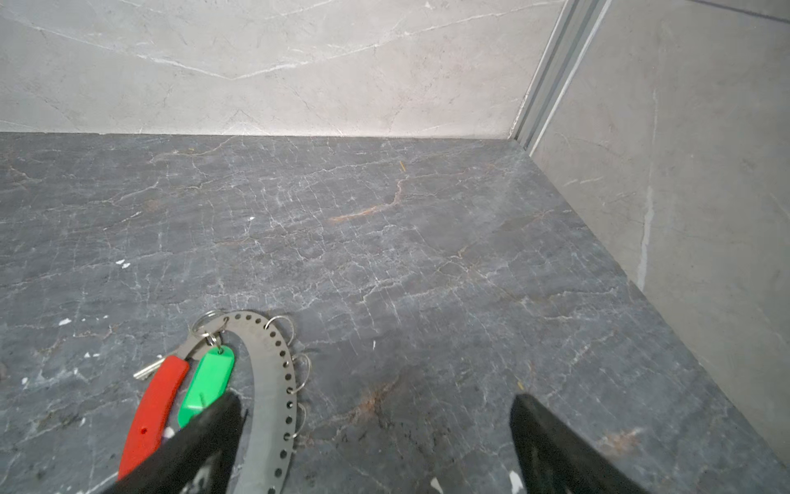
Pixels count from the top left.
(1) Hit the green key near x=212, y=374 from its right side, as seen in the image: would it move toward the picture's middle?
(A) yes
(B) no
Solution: B
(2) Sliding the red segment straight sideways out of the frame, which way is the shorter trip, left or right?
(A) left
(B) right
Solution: A
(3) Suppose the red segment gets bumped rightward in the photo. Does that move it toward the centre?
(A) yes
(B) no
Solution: A
